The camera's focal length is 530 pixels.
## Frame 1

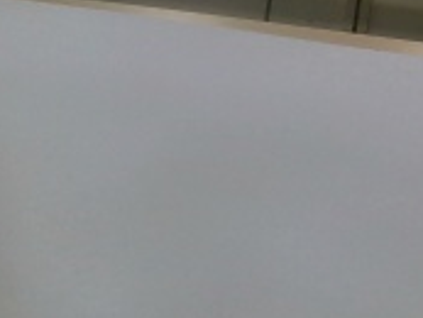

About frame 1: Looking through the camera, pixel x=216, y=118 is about 13.1 in away.
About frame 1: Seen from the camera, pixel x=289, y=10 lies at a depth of 61.9 in.
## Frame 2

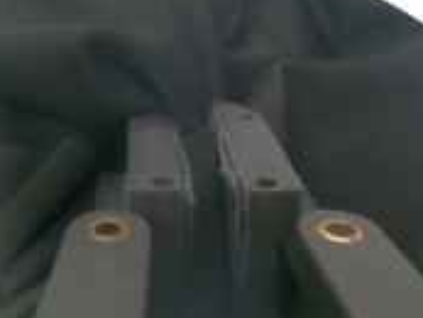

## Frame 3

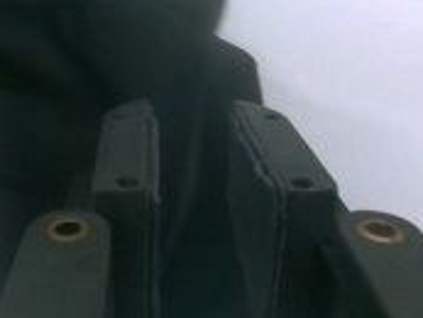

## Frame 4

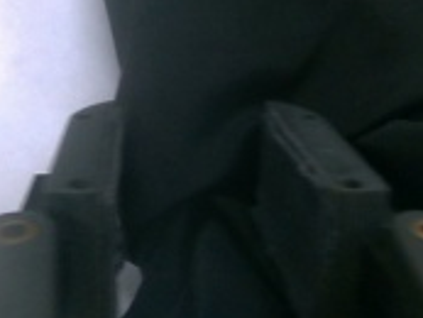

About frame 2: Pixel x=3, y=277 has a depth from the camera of 4.5 in.
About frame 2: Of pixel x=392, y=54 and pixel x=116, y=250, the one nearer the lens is pixel x=116, y=250.
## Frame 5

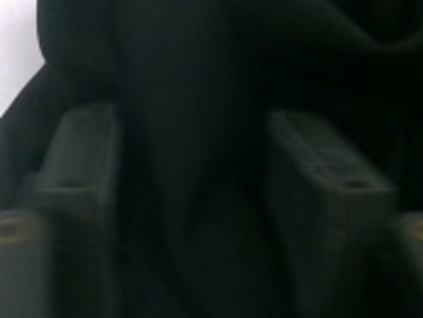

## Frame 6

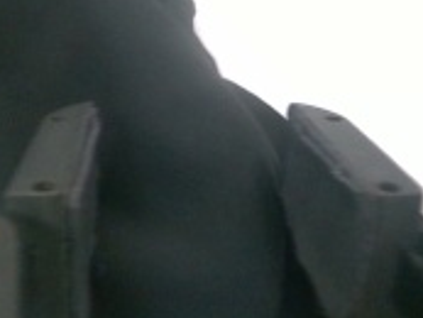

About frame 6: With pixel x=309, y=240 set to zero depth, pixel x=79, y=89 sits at 1.9 in.
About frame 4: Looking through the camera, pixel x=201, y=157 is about 3.9 in away.
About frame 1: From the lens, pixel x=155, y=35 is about 18.3 in away.
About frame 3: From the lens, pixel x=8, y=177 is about 6.5 in away.
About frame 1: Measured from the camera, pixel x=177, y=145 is 11.9 in away.
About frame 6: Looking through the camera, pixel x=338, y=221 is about 3.1 in away.
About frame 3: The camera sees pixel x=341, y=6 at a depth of 10.5 in.
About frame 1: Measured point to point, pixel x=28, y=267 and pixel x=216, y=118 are 6.2 in apart.
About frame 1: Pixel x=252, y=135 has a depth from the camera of 12.5 in.
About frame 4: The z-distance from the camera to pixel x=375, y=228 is 2.9 in.
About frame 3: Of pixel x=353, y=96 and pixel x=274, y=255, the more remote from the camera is pixel x=353, y=96.
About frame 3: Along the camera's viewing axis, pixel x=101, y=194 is 2.9 in out.
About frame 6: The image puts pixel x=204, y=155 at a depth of 4.7 in.
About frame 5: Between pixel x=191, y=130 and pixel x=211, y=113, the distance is 0.2 in.
